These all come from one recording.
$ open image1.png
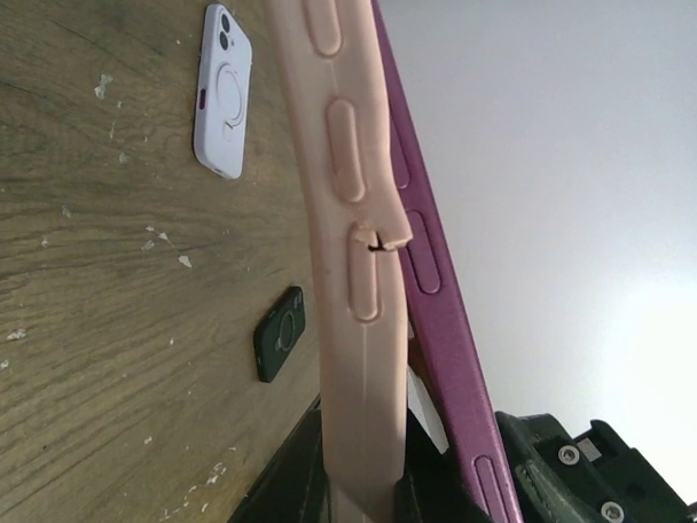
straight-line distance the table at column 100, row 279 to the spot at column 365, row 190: 29 cm
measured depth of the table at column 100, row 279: 30 cm
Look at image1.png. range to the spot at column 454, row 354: 8 cm
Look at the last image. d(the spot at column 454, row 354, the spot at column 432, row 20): 81 cm
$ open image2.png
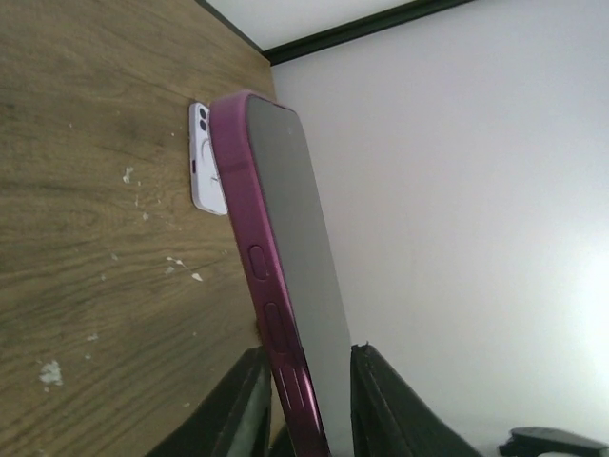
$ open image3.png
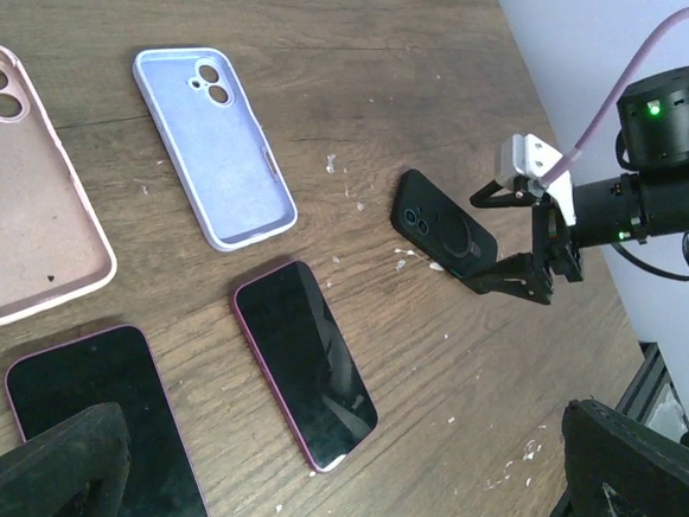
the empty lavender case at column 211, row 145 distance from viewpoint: 34 cm
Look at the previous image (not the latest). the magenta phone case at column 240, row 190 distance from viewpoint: 8 cm
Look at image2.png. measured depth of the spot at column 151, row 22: 47 cm
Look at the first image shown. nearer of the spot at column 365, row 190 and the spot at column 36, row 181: the spot at column 365, row 190
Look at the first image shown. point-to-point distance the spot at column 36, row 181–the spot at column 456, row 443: 27 cm
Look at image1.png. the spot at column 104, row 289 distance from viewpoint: 30 cm
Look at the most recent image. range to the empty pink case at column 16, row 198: 25 cm
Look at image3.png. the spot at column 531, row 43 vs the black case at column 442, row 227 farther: the spot at column 531, row 43
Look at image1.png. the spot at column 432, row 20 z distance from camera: 76 cm
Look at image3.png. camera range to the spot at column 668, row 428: 72 cm
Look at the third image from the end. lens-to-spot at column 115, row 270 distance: 31 cm
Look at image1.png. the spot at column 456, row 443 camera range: 8 cm
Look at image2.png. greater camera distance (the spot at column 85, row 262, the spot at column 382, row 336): the spot at column 382, row 336
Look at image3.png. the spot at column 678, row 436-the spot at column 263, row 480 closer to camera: the spot at column 263, row 480
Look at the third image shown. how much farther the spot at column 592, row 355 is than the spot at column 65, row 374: 40 cm
